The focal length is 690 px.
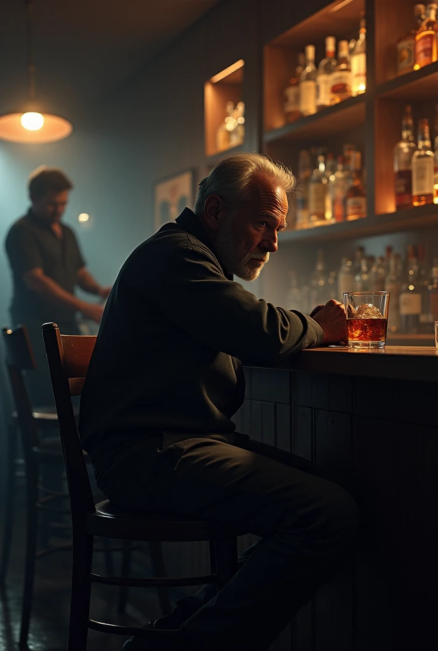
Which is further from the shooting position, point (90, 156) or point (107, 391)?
point (90, 156)

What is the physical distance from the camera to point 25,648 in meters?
2.01

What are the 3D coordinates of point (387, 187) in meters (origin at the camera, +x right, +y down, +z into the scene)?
(0.61, -0.50, 2.50)

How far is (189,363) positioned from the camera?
4.32ft

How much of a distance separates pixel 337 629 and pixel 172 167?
10.3 ft

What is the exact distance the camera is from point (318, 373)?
56.6 inches

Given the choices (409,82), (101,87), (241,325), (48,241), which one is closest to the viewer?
(241,325)

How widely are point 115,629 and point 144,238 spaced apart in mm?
3335

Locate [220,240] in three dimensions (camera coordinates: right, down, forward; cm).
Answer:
(0, -19, 152)

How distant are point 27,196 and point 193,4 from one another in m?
2.29

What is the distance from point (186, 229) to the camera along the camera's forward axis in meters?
1.51

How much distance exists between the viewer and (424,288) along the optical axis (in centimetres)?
257

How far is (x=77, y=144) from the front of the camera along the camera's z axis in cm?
531

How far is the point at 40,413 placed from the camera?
268 centimetres

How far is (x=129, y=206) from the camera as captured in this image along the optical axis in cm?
469

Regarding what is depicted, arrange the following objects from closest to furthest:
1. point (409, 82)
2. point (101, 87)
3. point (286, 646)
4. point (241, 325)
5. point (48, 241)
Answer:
point (241, 325) < point (286, 646) < point (409, 82) < point (48, 241) < point (101, 87)

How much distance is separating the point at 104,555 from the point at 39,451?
674 millimetres

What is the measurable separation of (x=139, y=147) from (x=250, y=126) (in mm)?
1496

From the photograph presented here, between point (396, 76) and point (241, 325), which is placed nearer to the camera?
point (241, 325)

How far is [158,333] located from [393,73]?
1627 millimetres

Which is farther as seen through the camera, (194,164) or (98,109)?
(98,109)

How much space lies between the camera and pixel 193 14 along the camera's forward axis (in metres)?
3.63

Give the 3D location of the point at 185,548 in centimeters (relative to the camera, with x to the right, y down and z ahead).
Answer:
(-11, 73, 226)
